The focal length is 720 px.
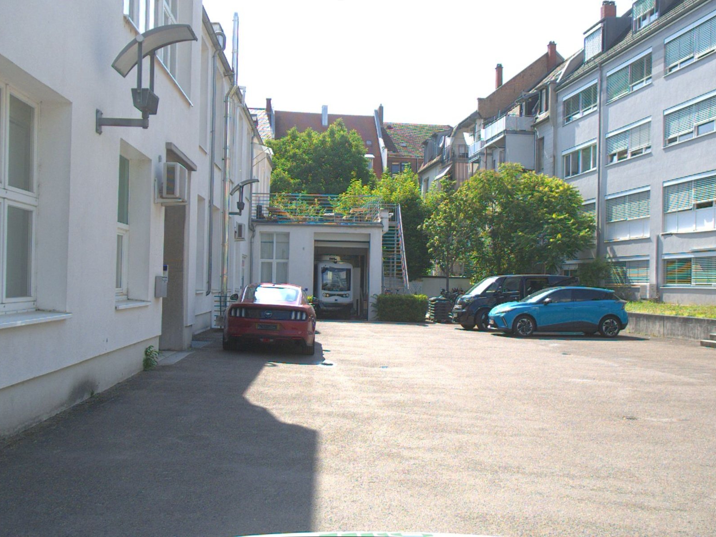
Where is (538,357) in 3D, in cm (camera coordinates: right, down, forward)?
(388, 182, 1566)

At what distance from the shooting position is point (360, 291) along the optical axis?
36036mm

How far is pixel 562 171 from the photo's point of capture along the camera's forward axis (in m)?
43.2

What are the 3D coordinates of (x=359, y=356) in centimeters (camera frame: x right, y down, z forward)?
(3, 174, 1499)

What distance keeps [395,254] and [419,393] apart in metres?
30.3

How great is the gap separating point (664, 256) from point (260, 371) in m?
25.9

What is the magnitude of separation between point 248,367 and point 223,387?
2.52 meters

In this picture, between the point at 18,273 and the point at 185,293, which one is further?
the point at 185,293

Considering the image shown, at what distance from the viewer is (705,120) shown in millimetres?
29892

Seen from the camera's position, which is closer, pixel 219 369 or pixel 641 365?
pixel 219 369

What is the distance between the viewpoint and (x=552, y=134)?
144 ft

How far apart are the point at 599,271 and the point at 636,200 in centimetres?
368

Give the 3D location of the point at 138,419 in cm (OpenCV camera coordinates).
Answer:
(-225, 148, 737)

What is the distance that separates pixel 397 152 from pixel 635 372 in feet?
212

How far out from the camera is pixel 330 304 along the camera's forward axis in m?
32.6

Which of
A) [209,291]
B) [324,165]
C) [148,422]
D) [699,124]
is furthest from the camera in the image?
[324,165]

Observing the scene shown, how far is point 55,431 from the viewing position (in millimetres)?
6703

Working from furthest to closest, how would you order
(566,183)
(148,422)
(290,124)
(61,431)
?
(290,124), (566,183), (148,422), (61,431)

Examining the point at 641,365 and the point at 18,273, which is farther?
the point at 641,365

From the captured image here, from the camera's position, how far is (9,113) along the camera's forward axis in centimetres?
679

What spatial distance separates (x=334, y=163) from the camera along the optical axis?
61637 mm

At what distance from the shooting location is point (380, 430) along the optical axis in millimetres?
7321

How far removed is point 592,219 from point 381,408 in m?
32.5
